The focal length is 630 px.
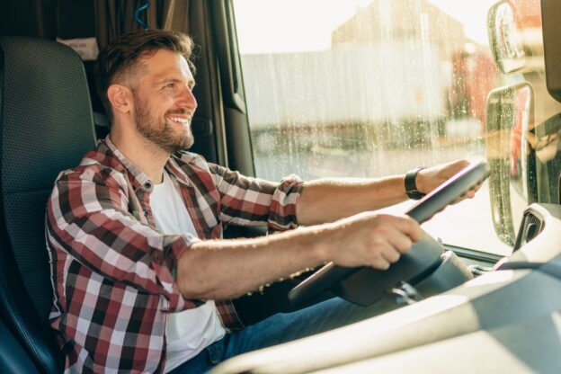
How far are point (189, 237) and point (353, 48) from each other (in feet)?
3.21

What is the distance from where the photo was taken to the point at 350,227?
1035 mm

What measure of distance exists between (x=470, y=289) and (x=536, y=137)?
726mm

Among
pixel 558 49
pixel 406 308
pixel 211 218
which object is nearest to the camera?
pixel 406 308

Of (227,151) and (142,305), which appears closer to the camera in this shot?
(142,305)

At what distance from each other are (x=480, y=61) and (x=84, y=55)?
130 centimetres

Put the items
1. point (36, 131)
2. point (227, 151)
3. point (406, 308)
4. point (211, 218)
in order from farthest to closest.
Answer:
point (227, 151) → point (211, 218) → point (36, 131) → point (406, 308)

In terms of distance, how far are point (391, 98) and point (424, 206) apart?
88cm

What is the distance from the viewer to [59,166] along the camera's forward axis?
1501 mm

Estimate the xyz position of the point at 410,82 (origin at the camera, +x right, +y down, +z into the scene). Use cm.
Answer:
(37, -30, 183)

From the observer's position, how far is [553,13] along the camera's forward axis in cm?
122

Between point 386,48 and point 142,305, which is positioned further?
point 386,48

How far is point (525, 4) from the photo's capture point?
144 centimetres

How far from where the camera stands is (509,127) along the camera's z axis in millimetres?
1613

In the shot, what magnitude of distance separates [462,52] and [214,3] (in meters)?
0.90

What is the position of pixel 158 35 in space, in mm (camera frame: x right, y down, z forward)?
(-351, -436, 1826)

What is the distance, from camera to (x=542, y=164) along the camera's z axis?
1.50 meters

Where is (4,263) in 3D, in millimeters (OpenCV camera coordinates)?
(-568, 159, 1308)

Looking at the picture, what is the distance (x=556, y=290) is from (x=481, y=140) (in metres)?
0.86

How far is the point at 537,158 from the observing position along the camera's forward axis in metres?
1.52

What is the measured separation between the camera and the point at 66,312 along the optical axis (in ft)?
4.58

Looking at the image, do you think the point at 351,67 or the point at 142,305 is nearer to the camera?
the point at 142,305

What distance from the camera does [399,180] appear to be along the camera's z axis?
173 centimetres
